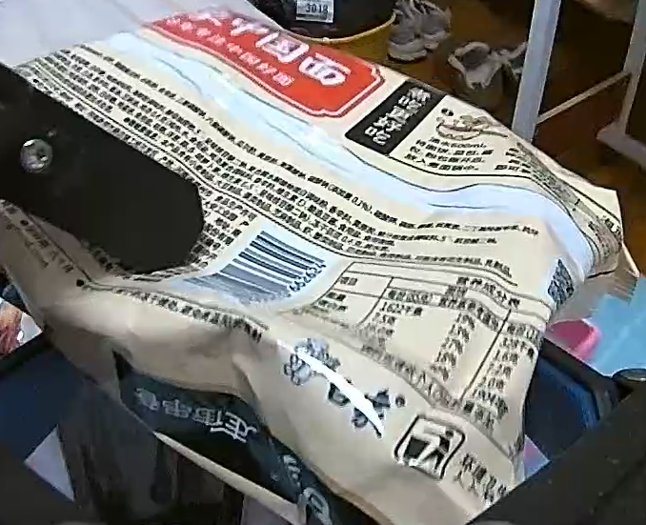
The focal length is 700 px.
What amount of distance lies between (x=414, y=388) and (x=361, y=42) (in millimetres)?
1055

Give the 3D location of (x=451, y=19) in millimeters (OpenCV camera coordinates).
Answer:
(303, -558, 1570)

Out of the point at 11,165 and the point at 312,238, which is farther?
the point at 312,238

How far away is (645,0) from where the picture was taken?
102.4 cm

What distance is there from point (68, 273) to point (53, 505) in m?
0.070

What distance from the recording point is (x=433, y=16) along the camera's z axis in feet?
4.875

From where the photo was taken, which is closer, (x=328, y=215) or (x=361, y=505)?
(x=361, y=505)

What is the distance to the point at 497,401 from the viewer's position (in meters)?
0.105

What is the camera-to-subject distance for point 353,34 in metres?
1.077

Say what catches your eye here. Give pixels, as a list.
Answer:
- dark packet (198, 450)

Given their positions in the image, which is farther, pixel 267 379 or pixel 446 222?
pixel 446 222

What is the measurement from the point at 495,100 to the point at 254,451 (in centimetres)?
134.6

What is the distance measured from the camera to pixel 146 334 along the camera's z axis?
0.118 metres

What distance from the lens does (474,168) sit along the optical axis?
0.135m

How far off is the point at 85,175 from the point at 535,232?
0.255 feet

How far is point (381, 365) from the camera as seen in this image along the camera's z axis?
10.5 centimetres

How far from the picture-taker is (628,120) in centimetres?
117.4

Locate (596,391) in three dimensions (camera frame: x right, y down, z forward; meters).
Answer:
(0.042, 0.020, 0.102)
